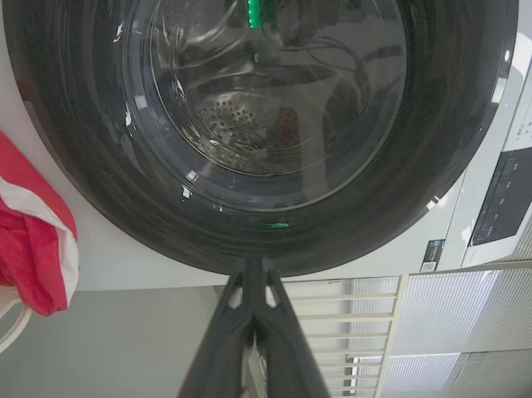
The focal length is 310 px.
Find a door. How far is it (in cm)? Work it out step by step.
Pixel: (80, 151)
Edge pixels: (40, 134), (486, 134)
Size in pixels = 486 - 40 = 446 px
Real size: about 48.7 cm
Depth = focal length * real size / size in pixels = 310 * 48.7 / 446 = 33.8 cm
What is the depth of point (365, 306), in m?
1.947
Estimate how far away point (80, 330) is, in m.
0.688
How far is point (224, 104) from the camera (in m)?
0.391
